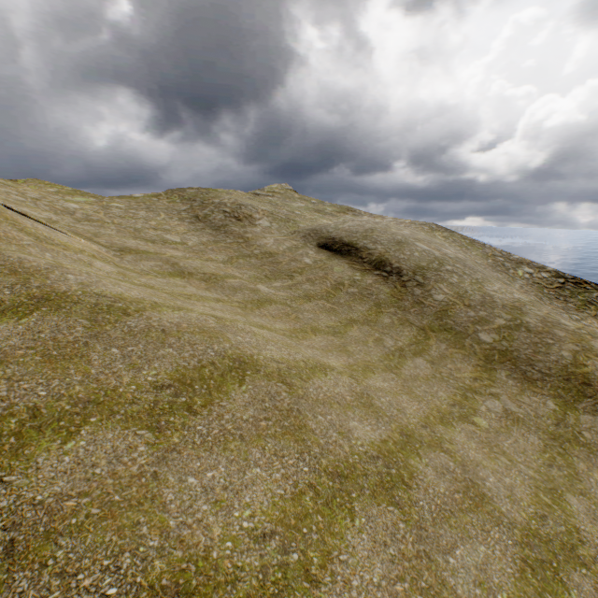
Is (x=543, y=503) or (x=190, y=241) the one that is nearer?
(x=543, y=503)

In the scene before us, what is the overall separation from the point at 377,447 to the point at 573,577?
14.4 ft

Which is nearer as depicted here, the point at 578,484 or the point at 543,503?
the point at 543,503

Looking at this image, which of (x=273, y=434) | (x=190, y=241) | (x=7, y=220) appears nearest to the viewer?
(x=273, y=434)

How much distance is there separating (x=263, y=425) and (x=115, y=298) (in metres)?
4.90

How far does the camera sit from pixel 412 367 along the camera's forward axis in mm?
13211

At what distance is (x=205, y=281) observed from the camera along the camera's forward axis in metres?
15.1

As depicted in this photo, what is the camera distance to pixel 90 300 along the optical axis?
7.02m

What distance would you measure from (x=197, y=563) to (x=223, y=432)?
6.60 feet

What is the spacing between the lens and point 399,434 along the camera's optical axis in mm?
7887

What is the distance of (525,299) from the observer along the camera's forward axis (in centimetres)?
2023

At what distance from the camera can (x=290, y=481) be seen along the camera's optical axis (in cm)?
505

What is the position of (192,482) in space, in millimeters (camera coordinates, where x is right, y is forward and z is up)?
(-1581, 4418, -2713)

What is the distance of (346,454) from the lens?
6.09 m

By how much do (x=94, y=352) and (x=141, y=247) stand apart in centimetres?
1277

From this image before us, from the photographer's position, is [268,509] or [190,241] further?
[190,241]

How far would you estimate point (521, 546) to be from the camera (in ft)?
20.4

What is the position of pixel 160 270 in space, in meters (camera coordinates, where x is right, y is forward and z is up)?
(-6.74, 14.53, 1.39)

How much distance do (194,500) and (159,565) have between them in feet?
2.70

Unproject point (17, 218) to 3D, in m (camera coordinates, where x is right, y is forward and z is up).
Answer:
(-10.02, 10.63, 2.87)

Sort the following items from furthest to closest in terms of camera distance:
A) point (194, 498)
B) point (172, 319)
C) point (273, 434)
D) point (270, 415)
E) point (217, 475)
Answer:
point (172, 319) > point (270, 415) > point (273, 434) > point (217, 475) > point (194, 498)

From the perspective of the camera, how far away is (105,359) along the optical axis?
19.1 feet

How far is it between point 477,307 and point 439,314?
2.61 metres
